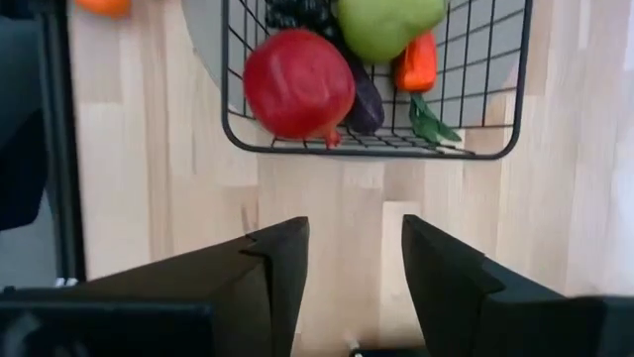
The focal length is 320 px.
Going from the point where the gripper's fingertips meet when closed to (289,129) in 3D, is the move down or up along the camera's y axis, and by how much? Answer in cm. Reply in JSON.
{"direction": "up", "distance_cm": 5.0}

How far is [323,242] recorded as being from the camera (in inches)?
14.15

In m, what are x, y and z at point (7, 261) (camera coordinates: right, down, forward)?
(-0.375, 0.104, 0.380)

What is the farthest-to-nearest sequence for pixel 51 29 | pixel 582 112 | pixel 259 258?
pixel 582 112
pixel 51 29
pixel 259 258

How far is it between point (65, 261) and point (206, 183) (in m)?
0.155

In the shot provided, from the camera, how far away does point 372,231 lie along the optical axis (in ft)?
1.192

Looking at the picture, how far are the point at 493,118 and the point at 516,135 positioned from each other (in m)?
0.139

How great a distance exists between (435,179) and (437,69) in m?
0.122

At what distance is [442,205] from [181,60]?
32.7 centimetres

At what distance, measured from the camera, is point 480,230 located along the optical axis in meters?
0.375

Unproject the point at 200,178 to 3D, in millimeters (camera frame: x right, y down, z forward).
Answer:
(-125, 2, 340)

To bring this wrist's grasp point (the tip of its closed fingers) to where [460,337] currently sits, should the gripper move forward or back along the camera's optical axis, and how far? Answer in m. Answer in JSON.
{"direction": "back", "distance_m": 0.043}

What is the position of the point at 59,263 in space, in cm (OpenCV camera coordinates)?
(-25.7, 8.8, 31.3)

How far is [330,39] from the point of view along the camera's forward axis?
29.6cm

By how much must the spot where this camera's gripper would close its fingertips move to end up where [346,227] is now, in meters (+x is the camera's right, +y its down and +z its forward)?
(0.023, 0.040, 0.251)

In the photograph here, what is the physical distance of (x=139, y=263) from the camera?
342 mm

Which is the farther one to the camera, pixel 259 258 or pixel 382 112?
pixel 382 112

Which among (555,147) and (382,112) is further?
(555,147)

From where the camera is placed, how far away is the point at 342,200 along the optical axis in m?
0.356

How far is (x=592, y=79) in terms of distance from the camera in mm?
365

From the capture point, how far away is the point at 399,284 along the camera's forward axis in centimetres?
37.3

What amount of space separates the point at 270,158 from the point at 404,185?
15.4 cm

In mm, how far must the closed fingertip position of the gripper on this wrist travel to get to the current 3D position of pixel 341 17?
233

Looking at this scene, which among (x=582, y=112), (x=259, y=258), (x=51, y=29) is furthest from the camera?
(x=582, y=112)

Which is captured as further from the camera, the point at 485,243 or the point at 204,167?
the point at 485,243

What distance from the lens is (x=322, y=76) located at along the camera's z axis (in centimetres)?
20.8

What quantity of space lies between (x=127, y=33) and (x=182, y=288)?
0.361 metres
